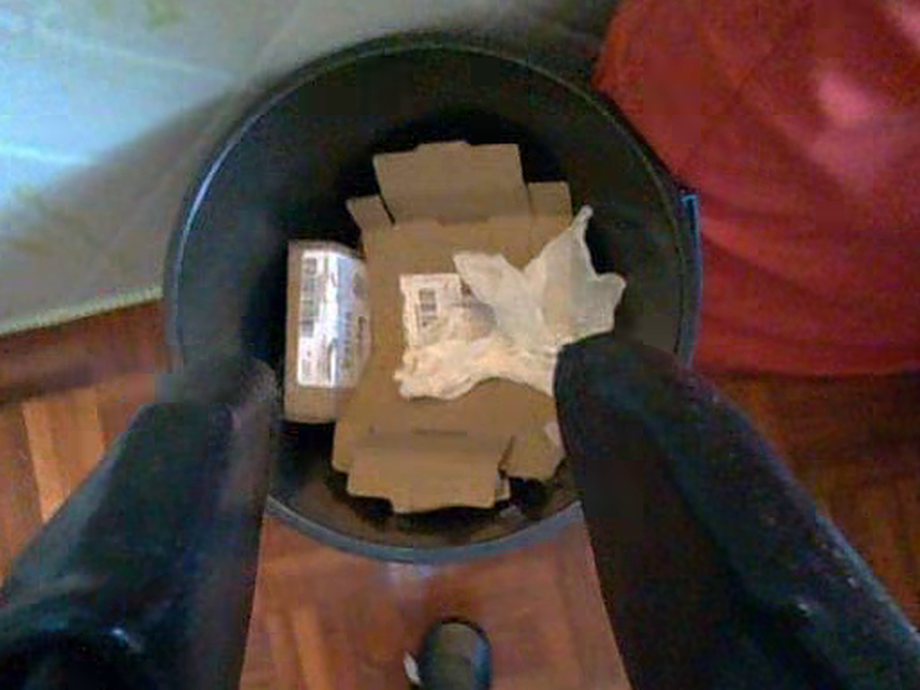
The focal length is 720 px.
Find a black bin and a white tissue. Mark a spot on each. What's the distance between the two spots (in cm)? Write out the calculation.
Black bin: pixel (275, 184), depth ≈ 45.4 cm
White tissue: pixel (550, 304), depth ≈ 48.5 cm
Gap in the image plane ≈ 19.3 cm
Depth gap = 48.5 - 45.4 = 3.1 cm
Straight-line distance = √(gap in the image plane² + depth gap²) = √(19.3² + 3.1²) = 19.5 cm
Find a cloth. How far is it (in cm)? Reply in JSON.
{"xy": [822, 121], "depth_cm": 30.2}
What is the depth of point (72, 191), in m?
0.461
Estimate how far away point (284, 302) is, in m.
0.518
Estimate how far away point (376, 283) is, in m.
0.522
